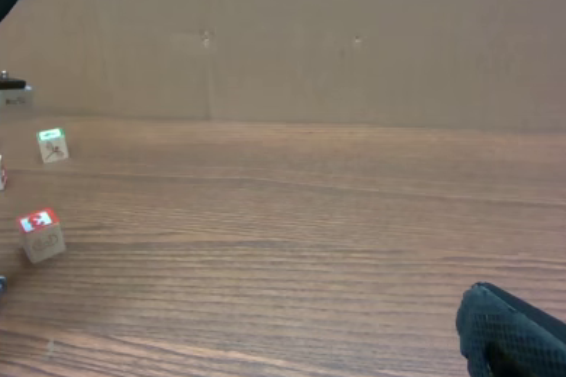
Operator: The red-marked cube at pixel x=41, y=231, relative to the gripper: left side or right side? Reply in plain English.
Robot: Left.
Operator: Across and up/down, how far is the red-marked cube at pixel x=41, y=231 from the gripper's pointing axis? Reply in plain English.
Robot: It's 164 mm left and 167 mm down in the gripper's frame.
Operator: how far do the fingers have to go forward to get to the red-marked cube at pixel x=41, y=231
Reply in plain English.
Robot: About 251 mm, forward only.
